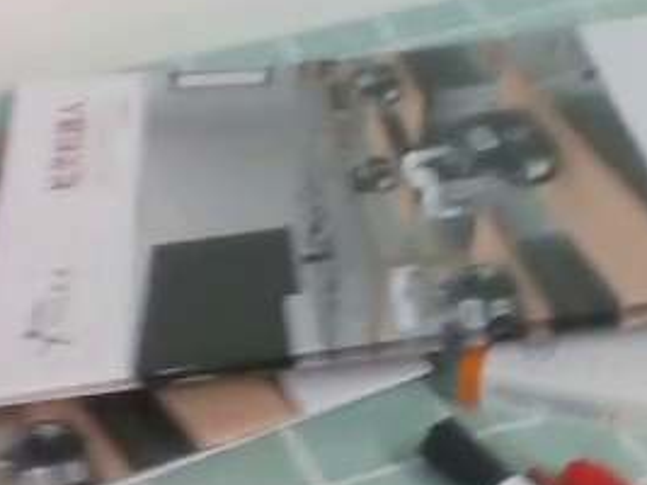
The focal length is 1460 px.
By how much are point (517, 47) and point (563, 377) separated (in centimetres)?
21.4

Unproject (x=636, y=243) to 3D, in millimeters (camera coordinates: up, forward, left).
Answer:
(0, 500, -108)

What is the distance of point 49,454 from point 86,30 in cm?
24.5

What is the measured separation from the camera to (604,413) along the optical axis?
462 mm

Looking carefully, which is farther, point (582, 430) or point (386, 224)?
point (386, 224)

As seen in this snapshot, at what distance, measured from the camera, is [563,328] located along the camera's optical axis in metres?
0.47

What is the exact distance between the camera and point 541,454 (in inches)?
17.93

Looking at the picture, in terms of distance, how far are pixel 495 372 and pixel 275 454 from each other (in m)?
0.07

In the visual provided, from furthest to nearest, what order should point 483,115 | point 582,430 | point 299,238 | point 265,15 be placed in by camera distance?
1. point 265,15
2. point 483,115
3. point 299,238
4. point 582,430

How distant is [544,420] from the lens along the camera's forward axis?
46.7 cm

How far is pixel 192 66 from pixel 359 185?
144 millimetres

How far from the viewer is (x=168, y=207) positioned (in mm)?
546

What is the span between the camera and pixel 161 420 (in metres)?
0.47

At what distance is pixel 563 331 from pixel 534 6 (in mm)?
267

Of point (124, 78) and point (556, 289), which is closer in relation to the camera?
point (556, 289)

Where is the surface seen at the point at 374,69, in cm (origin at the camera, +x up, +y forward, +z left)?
(7.5, 63.0, -2.2)

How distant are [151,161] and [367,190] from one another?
0.291 feet

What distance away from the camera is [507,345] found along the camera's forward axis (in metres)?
0.47

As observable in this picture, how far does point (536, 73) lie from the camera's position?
0.61 metres

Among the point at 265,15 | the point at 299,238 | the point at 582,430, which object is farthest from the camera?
the point at 265,15

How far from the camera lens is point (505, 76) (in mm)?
615

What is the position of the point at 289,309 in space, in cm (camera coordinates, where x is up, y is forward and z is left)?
(-2.2, 48.2, 1.1)

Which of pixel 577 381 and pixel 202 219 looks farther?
pixel 202 219
